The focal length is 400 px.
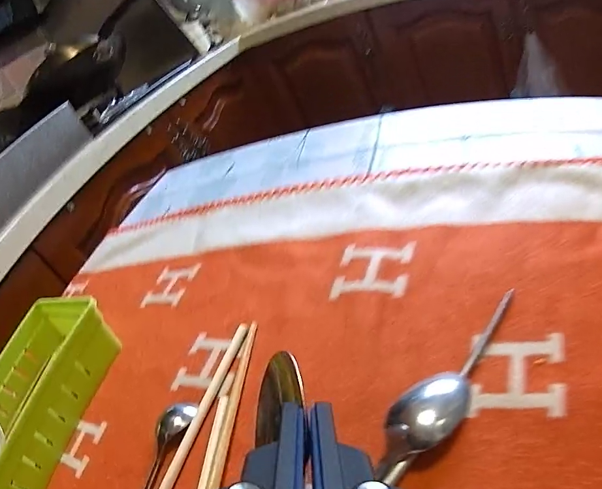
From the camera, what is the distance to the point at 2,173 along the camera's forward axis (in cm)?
47.2

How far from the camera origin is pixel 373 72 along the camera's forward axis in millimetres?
987

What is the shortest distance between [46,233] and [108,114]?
1.210ft

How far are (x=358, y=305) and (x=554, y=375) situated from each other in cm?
11.4

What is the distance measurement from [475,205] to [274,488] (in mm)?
228

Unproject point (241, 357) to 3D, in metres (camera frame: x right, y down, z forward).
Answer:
(-0.035, 0.066, 0.226)

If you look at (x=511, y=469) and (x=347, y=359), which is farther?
(x=347, y=359)

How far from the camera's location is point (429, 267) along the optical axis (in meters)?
0.22

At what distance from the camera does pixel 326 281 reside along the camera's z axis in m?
0.25

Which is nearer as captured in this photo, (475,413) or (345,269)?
(475,413)

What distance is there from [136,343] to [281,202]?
6.68 inches

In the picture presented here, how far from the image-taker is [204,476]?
166 millimetres

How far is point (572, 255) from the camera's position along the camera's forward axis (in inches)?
7.39

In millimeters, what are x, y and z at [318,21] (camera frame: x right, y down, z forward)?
(44, -589, 930)

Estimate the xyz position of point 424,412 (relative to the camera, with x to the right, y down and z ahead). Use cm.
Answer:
(5.0, 6.6, 14.5)

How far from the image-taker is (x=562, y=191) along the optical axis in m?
0.23

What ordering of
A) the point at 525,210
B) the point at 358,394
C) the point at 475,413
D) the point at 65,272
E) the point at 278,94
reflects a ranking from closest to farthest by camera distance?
the point at 475,413
the point at 358,394
the point at 525,210
the point at 65,272
the point at 278,94

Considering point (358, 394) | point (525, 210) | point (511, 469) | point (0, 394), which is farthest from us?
point (0, 394)

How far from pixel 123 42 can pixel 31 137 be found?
0.43m

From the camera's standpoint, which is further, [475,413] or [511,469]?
[475,413]

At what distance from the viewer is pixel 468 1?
30.78 inches

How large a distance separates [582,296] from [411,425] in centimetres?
11.3

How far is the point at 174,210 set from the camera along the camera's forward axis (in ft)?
1.47
